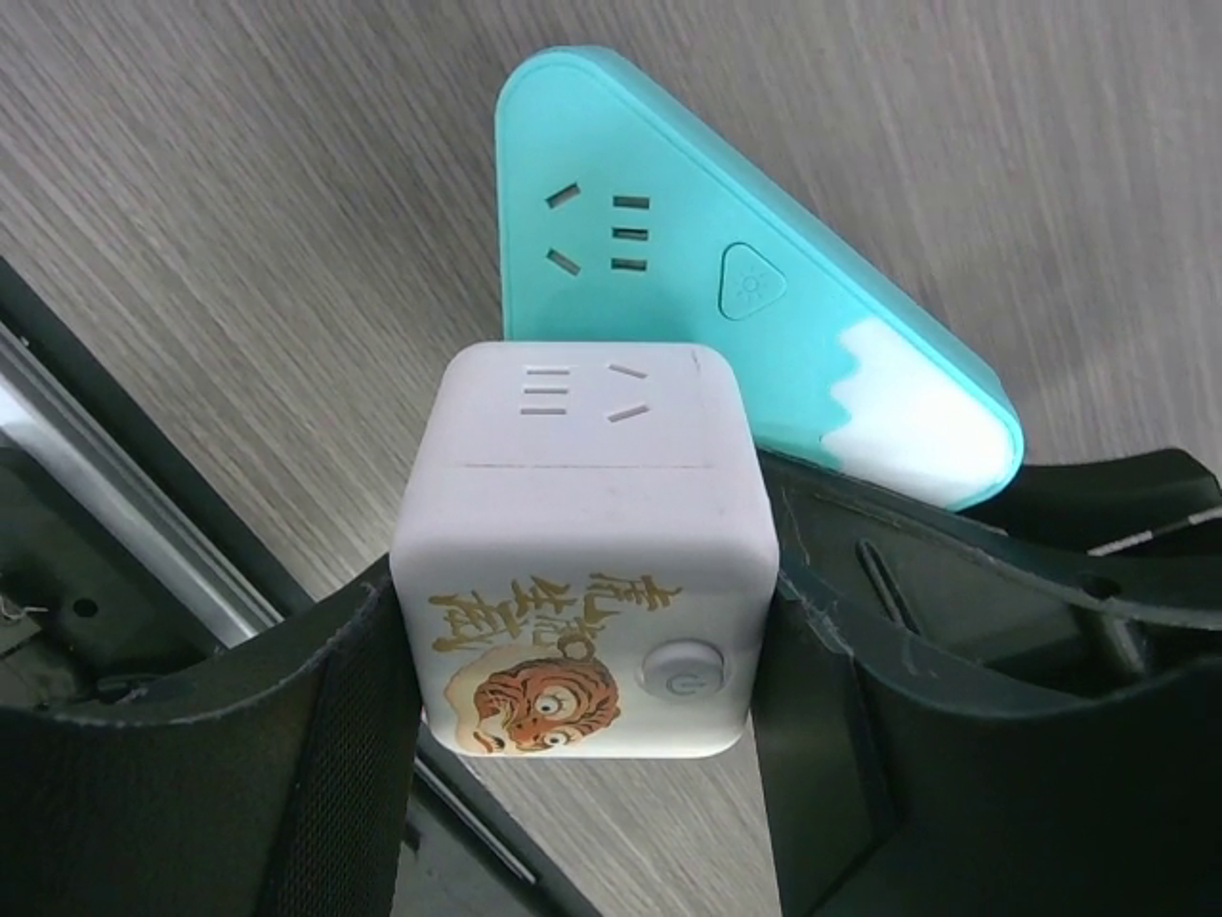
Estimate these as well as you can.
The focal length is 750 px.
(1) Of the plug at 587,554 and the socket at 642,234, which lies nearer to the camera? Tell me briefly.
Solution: The plug sits closer.
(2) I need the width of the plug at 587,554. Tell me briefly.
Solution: Looks like 56 millimeters.
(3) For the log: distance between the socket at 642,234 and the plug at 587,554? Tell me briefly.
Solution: Roughly 77 millimeters in a straight line.
